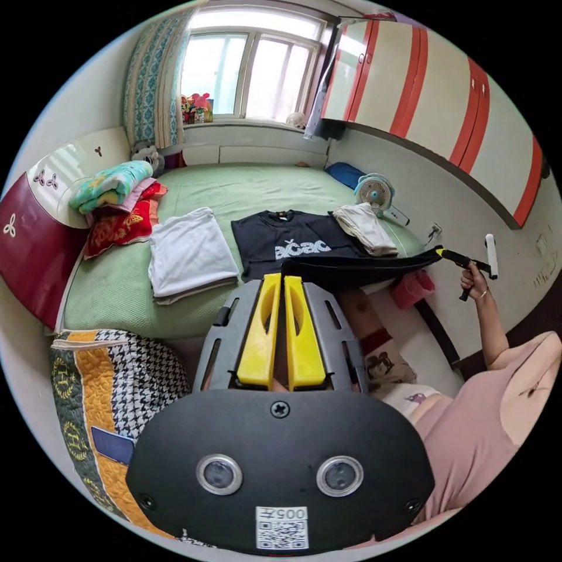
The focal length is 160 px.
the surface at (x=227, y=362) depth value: 66 millimeters.
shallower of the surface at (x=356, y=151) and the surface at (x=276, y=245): The surface at (x=276, y=245).
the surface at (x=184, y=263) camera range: 427 millimeters.
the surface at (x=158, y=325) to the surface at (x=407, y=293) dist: 1419 millimeters.
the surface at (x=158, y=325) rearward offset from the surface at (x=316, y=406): 325 millimeters.
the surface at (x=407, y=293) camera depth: 1013 millimeters.
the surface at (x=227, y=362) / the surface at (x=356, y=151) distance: 1953 millimeters.
